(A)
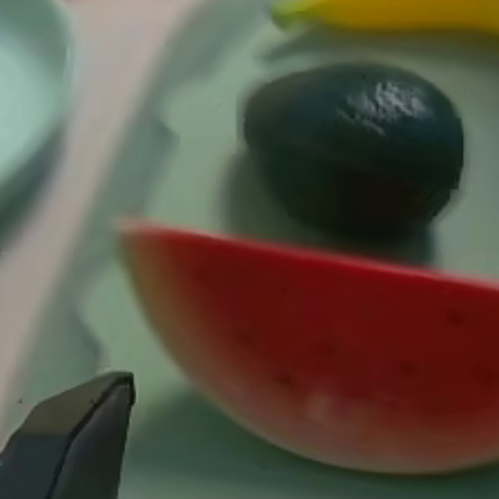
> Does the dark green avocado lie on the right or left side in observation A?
right
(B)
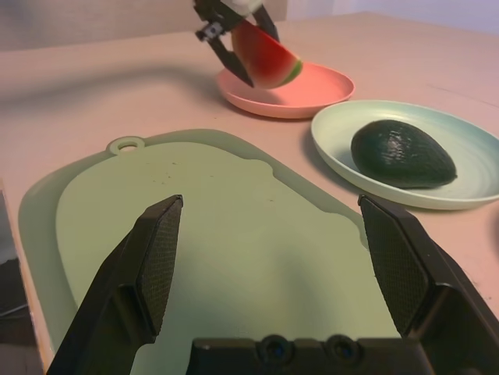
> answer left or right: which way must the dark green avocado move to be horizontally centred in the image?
left
